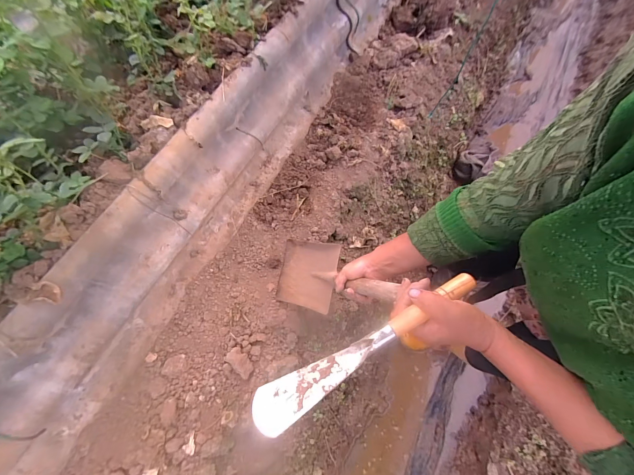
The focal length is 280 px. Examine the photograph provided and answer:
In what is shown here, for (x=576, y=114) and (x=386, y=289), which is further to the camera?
(x=386, y=289)

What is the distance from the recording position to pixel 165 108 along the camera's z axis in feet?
2.196

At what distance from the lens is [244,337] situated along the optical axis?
745 mm

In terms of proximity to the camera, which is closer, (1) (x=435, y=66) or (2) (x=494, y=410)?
(2) (x=494, y=410)

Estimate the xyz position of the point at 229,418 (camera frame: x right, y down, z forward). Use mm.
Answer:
(-213, 443, 681)

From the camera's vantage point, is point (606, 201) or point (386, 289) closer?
point (606, 201)

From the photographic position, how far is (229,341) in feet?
2.416

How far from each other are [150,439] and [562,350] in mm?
827

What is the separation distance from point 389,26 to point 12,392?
1651 mm

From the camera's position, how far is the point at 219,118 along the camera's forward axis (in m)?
0.701

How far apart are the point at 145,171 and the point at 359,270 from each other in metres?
0.505

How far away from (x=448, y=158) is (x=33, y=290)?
1.418 meters

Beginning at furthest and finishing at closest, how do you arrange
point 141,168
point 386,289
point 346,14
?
1. point 346,14
2. point 141,168
3. point 386,289

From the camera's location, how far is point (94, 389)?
0.658m

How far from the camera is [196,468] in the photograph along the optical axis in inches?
25.44

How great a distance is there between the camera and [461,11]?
132.8 centimetres

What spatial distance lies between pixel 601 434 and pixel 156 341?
32.90 inches

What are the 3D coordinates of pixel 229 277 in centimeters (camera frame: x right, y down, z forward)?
(-25.7, 11.6, 81.4)

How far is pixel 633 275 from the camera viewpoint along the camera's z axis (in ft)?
0.662

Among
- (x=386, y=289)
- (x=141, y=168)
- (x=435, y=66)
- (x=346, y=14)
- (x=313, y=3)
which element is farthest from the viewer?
(x=435, y=66)

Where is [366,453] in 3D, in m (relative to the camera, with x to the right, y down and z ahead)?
(0.165, 0.729, 0.939)

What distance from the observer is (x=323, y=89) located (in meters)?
1.043

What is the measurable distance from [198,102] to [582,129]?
702mm
